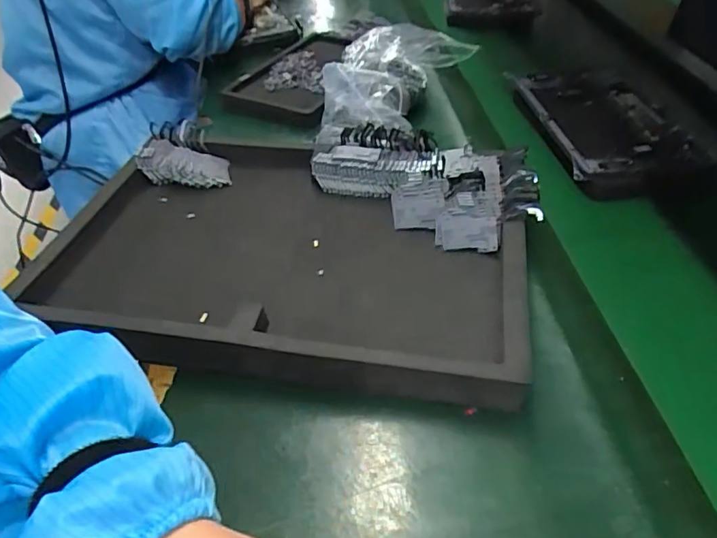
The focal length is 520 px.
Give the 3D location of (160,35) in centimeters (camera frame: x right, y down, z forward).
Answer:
(-28.4, -33.4, 75.5)

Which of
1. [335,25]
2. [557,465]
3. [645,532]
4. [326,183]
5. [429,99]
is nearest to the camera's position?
[645,532]

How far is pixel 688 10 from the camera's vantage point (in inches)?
30.70

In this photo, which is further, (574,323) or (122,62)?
(122,62)

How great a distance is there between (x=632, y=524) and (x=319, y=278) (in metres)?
0.297

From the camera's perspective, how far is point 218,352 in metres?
0.400

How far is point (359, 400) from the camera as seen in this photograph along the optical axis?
1.304 ft

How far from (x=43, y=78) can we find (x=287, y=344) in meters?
0.720

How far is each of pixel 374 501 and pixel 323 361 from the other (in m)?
0.099

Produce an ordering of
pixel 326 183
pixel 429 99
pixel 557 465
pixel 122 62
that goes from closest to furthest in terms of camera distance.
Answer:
pixel 557 465 → pixel 326 183 → pixel 429 99 → pixel 122 62

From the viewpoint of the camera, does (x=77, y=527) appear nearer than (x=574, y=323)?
Yes

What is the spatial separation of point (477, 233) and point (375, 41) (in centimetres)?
40.8

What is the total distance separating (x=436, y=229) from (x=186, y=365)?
0.251 m

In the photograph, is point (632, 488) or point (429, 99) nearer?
point (632, 488)

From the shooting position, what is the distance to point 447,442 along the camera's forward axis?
1.219 feet

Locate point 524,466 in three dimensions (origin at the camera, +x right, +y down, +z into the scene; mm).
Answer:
(114, 135, 356)

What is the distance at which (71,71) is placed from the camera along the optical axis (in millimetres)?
846

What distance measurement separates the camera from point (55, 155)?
87.2 cm

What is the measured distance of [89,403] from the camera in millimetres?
277

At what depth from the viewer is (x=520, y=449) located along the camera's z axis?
36.6 centimetres

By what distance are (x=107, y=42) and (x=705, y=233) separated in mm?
902

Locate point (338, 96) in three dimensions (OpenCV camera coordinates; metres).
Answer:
(-0.025, -0.216, 0.655)

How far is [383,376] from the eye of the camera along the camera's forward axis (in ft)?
1.245
